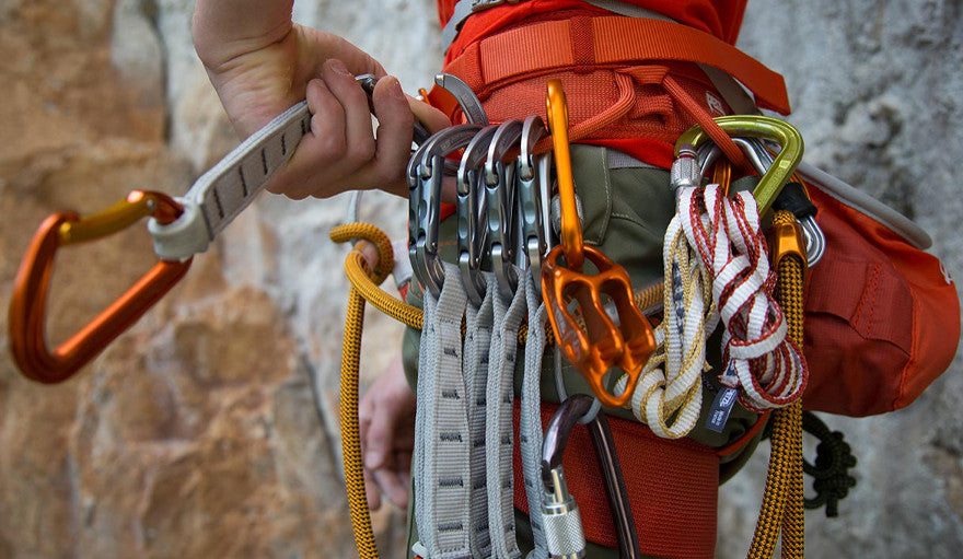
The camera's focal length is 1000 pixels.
1. Roughly how far is the red and white cord located at x=744, y=297 from the green anodized carabiner located at x=764, y=134 in the actual scene? Answer in a sentence.
They're about 4.6 inches apart.
2. Tell me the distance from the viewpoint to the green anodized carabiner located at x=764, y=134. Answer in a sentence.
I'd estimate 22.8 inches.
3. Find the depth of the spot at x=827, y=393. Tell me briefly.
Maybe 23.8 inches.
4. Does the gap between the lens and the silver carabiner located at x=502, y=206 exceed 38 inches?
No
